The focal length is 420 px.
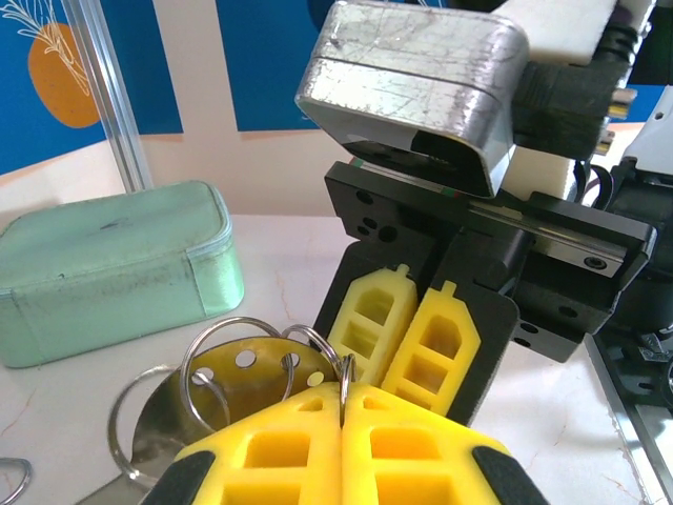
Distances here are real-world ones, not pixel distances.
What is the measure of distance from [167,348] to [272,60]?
48.4cm

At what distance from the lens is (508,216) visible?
5.04 inches

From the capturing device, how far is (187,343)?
41.9cm

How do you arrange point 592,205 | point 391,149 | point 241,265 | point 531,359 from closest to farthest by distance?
point 391,149 < point 592,205 < point 531,359 < point 241,265

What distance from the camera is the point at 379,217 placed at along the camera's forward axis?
0.484ft

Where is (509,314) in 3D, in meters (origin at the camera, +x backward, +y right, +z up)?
(-0.113, 0.047, -0.017)

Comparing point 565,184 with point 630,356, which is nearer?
point 565,184

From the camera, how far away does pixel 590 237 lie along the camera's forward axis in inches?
4.71

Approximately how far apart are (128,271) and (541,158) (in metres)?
0.388

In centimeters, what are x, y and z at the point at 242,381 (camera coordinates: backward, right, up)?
(-11.2, -2.6, -3.5)

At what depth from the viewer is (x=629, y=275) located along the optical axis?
0.120m

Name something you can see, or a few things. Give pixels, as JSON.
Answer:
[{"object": "flat silver plate", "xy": [237, 389]}, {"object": "keyring", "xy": [240, 320]}]

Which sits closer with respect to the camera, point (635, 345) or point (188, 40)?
point (635, 345)

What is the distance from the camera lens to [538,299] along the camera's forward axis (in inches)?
5.48

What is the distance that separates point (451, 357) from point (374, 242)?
0.042 meters

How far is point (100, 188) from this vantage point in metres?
0.753

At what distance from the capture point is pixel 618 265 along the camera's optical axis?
4.56 inches

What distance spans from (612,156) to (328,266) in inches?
17.99
